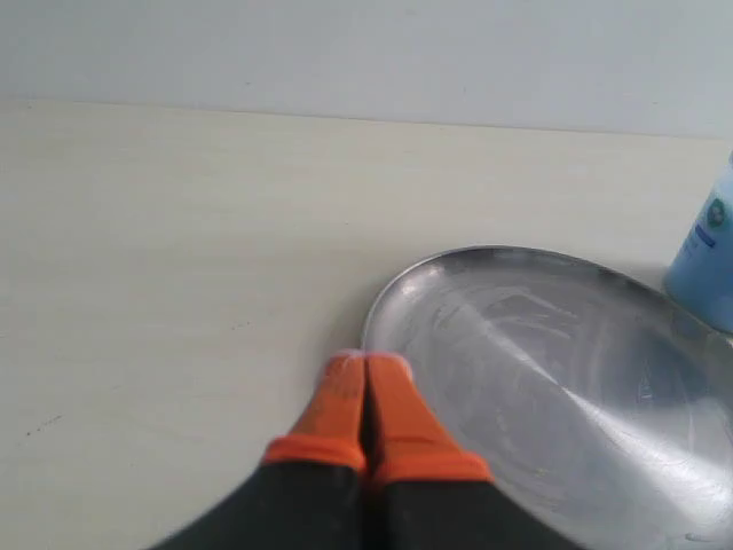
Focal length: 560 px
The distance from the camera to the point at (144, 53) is 59.3 centimetres.
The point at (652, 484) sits 30.3 centimetres from the camera.
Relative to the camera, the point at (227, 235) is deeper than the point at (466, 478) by 37.3 centimetres.
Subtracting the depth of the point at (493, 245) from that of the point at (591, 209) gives 9.9 centimetres.
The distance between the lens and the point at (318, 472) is 7.4 centimetres.
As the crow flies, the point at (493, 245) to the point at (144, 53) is 41.3 centimetres.
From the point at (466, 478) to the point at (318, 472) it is 2.0 centimetres.
